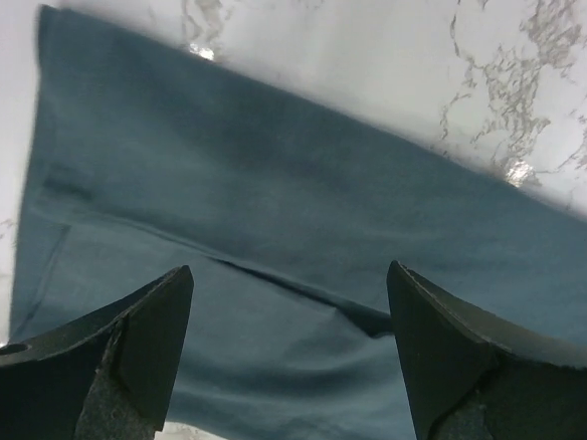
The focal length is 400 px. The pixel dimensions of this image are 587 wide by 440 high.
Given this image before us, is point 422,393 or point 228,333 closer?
point 422,393

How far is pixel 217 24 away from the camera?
0.178 m

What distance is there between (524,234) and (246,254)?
0.534 ft

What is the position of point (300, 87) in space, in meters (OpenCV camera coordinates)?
(0.003, -0.064, 0.191)

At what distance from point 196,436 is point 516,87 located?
309 millimetres

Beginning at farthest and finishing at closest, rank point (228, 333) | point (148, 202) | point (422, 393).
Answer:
point (228, 333) > point (148, 202) > point (422, 393)

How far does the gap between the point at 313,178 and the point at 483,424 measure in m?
0.151

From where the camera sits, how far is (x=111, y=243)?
22.1 centimetres

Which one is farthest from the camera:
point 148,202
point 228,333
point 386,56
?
point 228,333

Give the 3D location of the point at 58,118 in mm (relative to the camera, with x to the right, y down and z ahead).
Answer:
(-115, -50, 191)

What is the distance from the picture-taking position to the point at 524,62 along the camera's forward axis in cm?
19.0

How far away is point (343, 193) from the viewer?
21.4 centimetres

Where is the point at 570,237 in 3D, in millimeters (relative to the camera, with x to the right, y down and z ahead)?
(164, 10, 232)

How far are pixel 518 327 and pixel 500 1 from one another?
0.159 m

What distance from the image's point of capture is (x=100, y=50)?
177mm

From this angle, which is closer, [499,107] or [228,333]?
[499,107]

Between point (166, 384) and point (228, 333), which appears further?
point (228, 333)

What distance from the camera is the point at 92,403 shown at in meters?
0.075

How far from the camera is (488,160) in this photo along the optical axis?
21.0 centimetres

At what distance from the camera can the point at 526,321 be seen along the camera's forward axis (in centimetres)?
25.7

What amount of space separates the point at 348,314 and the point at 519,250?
11.0cm

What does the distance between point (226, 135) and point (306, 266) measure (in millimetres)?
88

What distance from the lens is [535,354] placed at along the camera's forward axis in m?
0.070
